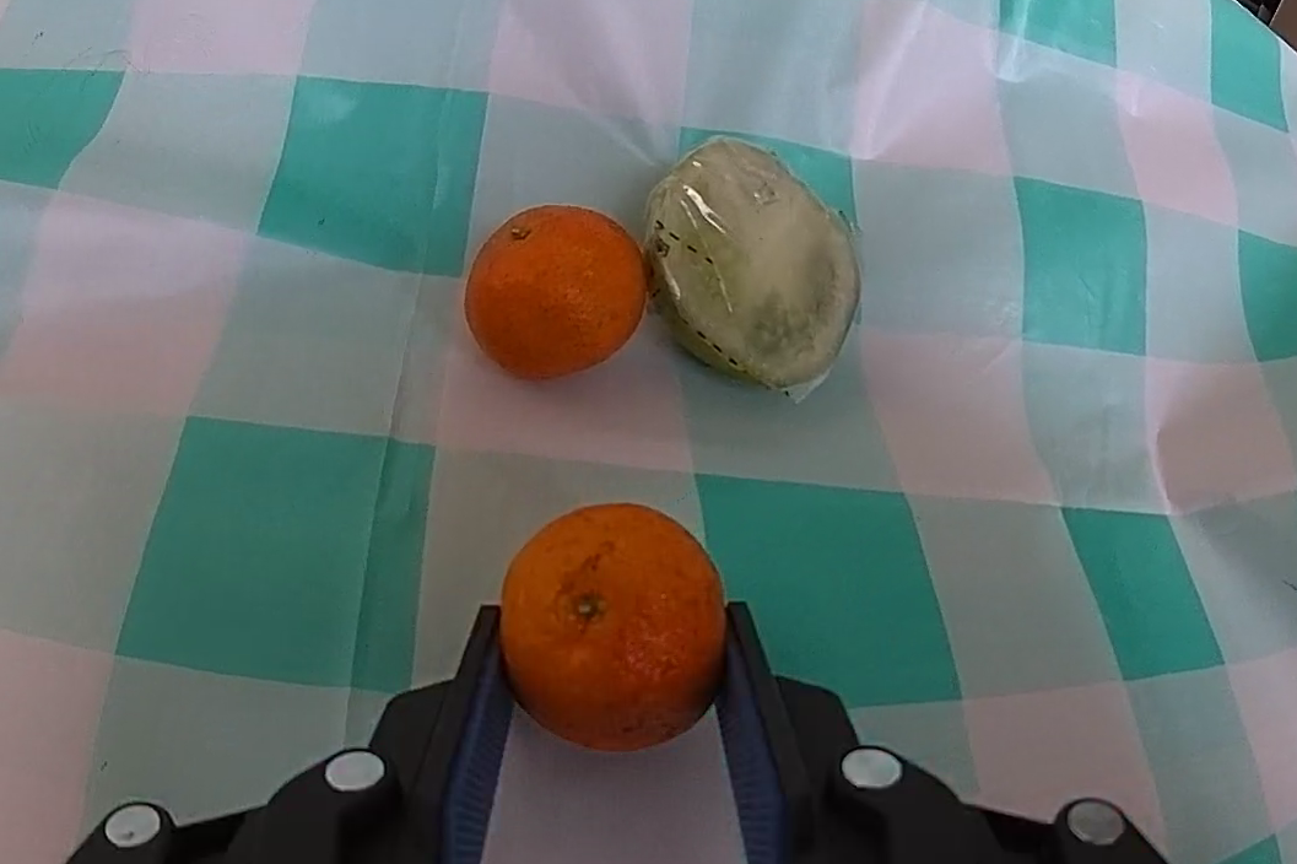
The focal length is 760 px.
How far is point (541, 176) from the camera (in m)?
0.204
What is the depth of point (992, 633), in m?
0.159
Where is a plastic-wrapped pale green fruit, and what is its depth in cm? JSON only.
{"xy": [754, 264], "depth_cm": 17.6}
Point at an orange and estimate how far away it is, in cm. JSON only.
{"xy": [610, 608], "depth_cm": 9.9}
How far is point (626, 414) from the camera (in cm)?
17.7
